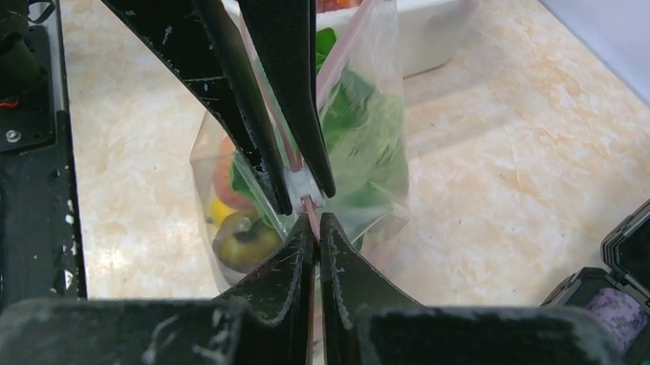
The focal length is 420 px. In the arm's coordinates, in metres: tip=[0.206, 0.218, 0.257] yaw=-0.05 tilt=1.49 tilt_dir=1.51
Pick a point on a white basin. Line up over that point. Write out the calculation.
White basin: at (441, 24)
Where the gripper would land: (318, 222)
Error right in the image ≈ 0.145 m
Error up in the image ≈ 0.325 m
Image right, in the arm's axes = (cos(yaw), sin(yaw)) = (cos(-0.05), sin(-0.05)) = (0.999, -0.050)
Image up, in the arm's axes = (-sin(yaw), cos(yaw)) = (0.050, 0.999)
Move = error right * image right + error up * image up = 0.145 * (0.999, -0.050) + 0.325 * (0.050, 0.999) = (0.161, 0.317) m
Target = tip + move = (0.206, 0.218) + (0.161, 0.317) = (0.367, 0.535) m
Length of the move = sqrt(0.161^2 + 0.317^2) = 0.356 m
Lined up already (within 0.02 m)? 0.356 >= 0.02, so no
